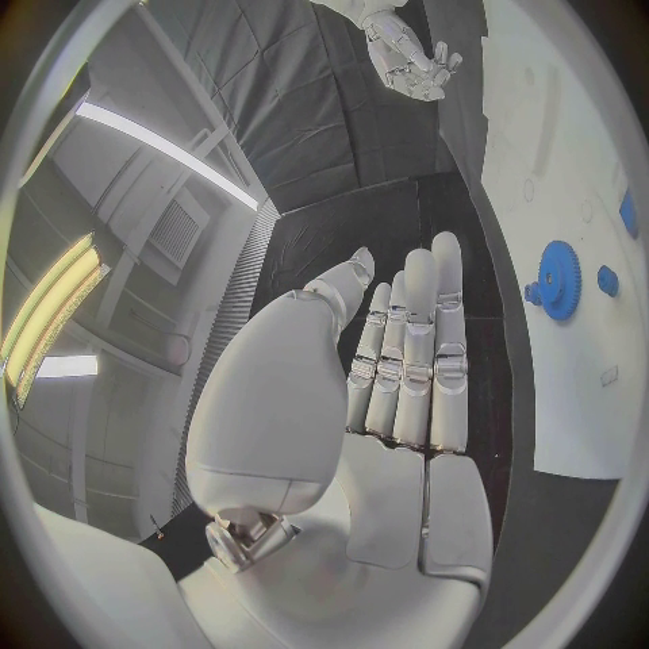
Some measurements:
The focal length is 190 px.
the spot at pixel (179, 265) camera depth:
130.2 cm
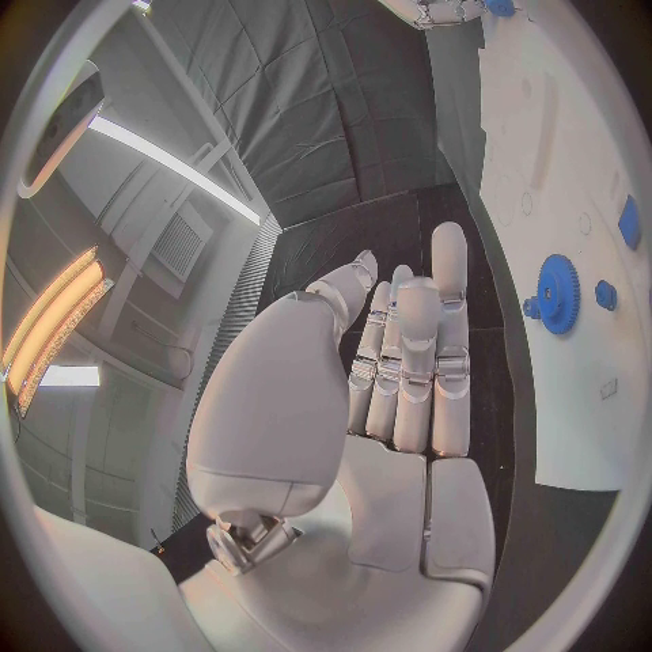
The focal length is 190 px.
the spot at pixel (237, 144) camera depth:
91.3 cm
